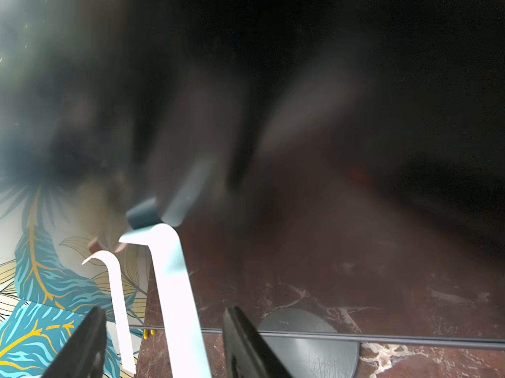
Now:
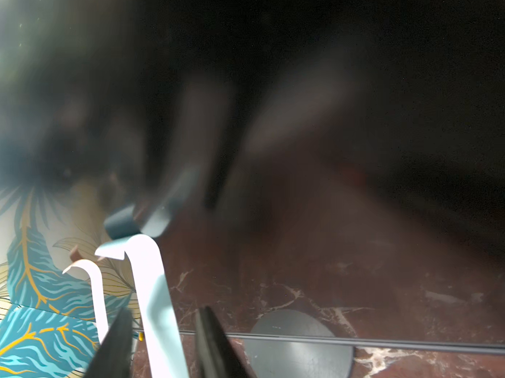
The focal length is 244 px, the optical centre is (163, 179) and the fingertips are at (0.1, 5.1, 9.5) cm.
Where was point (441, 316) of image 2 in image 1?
[447, 315]
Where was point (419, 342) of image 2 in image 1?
[425, 337]
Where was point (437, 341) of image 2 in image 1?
[443, 337]
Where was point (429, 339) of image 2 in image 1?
[435, 336]
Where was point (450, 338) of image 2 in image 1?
[456, 336]
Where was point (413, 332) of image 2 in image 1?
[419, 331]
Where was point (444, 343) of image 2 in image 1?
[450, 339]
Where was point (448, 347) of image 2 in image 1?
[454, 342]
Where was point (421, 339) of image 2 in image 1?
[427, 335]
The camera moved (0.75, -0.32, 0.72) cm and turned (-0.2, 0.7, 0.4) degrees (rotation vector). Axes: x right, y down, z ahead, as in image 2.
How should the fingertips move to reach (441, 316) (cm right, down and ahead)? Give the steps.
Match in image 1: (447, 315)
Lens distortion: small
With the camera's turn undone = (447, 315) rotated by (0.2, -0.7, -0.4) degrees = (440, 310)
Shift in y = 310 − 316 = -6 px, too small to triangulate
Depth ≈ 14.7 cm
Right of the camera ≈ 16.8 cm
Down from the camera ≈ 7.7 cm
From the fingertips = (right, down, depth) − fingertips = (16.8, 7.7, 14.7) − (0.1, 5.1, 9.5) = (16.7, 2.6, 5.2) cm
Between the fingers? no
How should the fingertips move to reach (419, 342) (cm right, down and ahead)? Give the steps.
Match in image 1: (425, 337)
Lens distortion: small
With the camera's turn undone = (425, 337) rotated by (0.2, -0.7, -0.4) degrees = (419, 332)
Shift in y = 332 − 342 = -10 px
Pixels from centre = 332 − 179 = 153 px
Depth = (focal length × move down − pixels from centre × move ahead) / shift = (244 × (-0.32) − 153 × 0.72) / (-10) = (-78.08 − 110.16) / (-10) = -188.24 / (-10) = 18.8 cm
Right of the camera ≈ 19.8 cm
Down from the camera ≈ 11.8 cm
From the fingertips = (right, down, depth) − fingertips = (19.8, 11.8, 18.8) − (0.1, 5.1, 9.5) = (19.7, 6.7, 9.3) cm
Between the fingers? no
